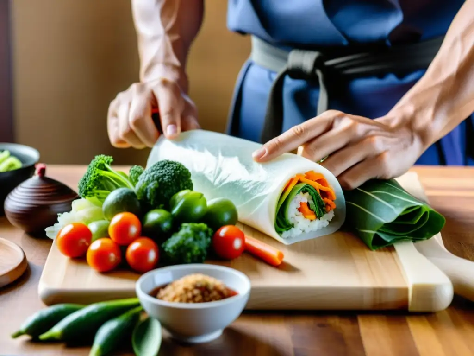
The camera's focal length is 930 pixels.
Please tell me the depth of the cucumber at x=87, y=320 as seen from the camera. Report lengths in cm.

The cucumber at x=87, y=320 sits 69 centimeters from the camera.

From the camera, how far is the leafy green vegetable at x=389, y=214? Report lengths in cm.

The distance between the lens and the leafy green vegetable at x=389, y=214 is 85 centimeters.

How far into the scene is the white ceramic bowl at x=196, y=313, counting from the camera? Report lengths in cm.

Looking through the camera, the white ceramic bowl at x=196, y=313 is about 67 centimeters away.

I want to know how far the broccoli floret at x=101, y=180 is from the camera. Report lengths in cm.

The depth at the broccoli floret at x=101, y=180 is 91 centimeters.

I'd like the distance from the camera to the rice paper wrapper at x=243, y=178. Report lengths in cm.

The camera is separated from the rice paper wrapper at x=243, y=178 by 92 centimeters.

